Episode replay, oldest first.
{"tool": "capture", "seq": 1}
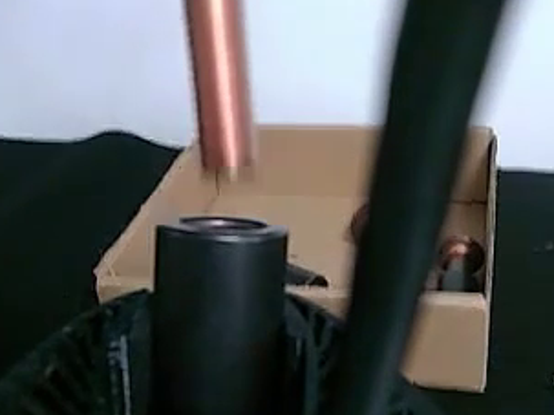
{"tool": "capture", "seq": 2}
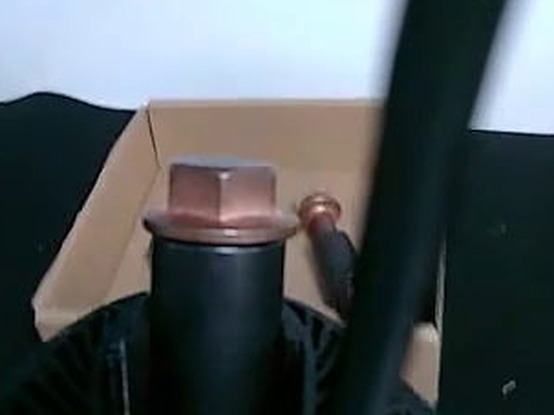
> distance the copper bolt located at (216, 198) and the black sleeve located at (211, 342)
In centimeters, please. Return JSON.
{"value_cm": 2.0}
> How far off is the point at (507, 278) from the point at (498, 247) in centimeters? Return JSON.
{"value_cm": 2.2}
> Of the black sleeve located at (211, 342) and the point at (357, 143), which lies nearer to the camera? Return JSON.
{"value": "black sleeve located at (211, 342)"}
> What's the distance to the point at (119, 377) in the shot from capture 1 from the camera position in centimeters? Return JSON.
{"value_cm": 11.2}
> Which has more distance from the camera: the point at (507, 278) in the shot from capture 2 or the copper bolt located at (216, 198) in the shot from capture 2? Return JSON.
{"value": "point at (507, 278) in the shot from capture 2"}
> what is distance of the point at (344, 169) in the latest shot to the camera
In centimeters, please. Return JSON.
{"value_cm": 44.1}
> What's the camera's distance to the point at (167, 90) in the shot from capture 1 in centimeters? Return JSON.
{"value_cm": 51.7}
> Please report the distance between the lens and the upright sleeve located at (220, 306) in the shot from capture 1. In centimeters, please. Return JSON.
{"value_cm": 11.1}
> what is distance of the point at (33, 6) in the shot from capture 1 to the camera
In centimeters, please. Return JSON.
{"value_cm": 51.6}
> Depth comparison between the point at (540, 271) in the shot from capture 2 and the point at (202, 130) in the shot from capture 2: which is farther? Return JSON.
{"value": "point at (202, 130) in the shot from capture 2"}
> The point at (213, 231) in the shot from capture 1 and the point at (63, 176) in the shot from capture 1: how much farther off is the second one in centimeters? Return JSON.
{"value_cm": 40.4}
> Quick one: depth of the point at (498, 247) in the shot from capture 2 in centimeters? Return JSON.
{"value_cm": 38.5}
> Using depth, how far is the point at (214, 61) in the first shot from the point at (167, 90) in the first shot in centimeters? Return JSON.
{"value_cm": 40.8}
